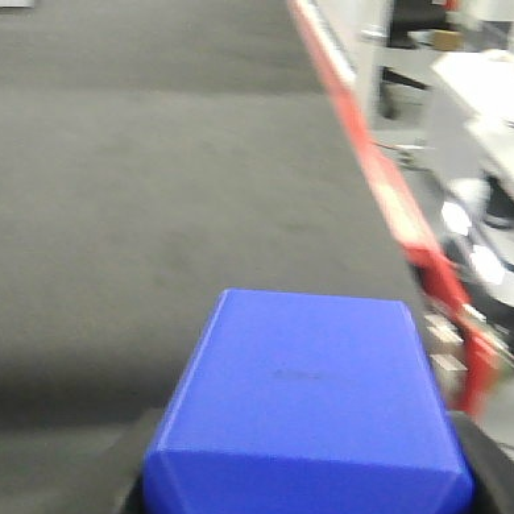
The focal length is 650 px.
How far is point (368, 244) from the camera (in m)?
0.665
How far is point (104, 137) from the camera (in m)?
0.836
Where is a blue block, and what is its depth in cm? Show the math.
Pixel: (306, 473)
Opposite edges: (145, 461), (463, 461)
Apparent size = 463 − 145 = 318 px
Real size ≈ 4.4 cm
Depth = focal length × real size ÷ apparent size = 650 × 4.4 ÷ 318 = 9.0 cm
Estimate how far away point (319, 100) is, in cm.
103.8
